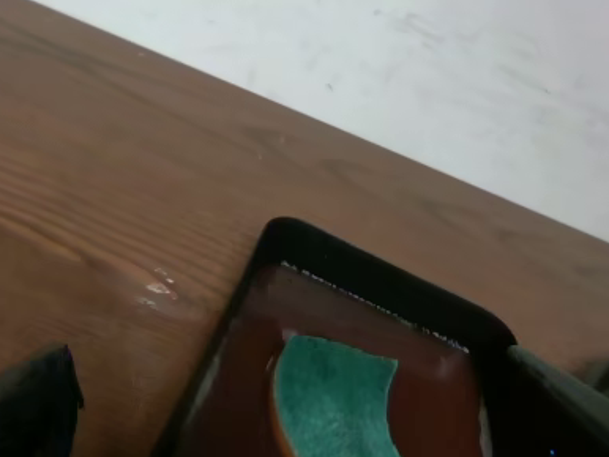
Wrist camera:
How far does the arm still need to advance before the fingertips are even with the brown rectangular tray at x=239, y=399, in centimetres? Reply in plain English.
Ignoring sideways offset, the brown rectangular tray at x=239, y=399 is ahead of the fingertips along the tool axis by 12.4 cm.
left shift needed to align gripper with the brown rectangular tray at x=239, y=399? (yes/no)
yes
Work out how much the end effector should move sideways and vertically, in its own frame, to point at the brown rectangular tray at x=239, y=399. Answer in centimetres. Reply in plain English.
In the end effector's frame, pointing the fingers straight at the brown rectangular tray at x=239, y=399 calls for a shift of 2.5 cm to the left and 14.7 cm down.
